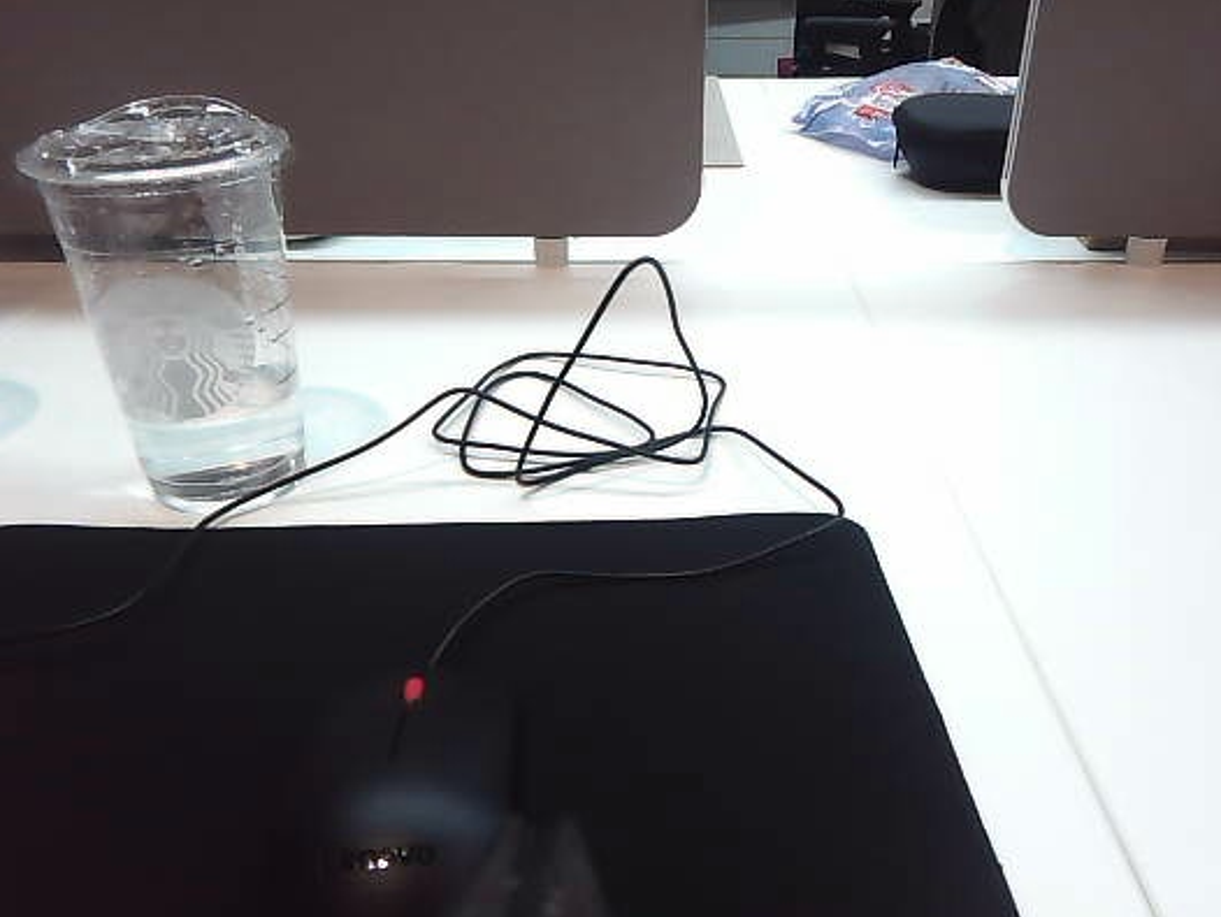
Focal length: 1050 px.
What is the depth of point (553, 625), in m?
0.37
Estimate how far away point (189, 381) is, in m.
0.41
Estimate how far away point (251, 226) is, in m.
0.40
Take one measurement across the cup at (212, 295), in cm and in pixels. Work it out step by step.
True size ≈ 15.9 cm
Edges: (132, 103), (285, 472)
Size in the image = √((285 − 132)² + (472 − 103)²) = 399 px
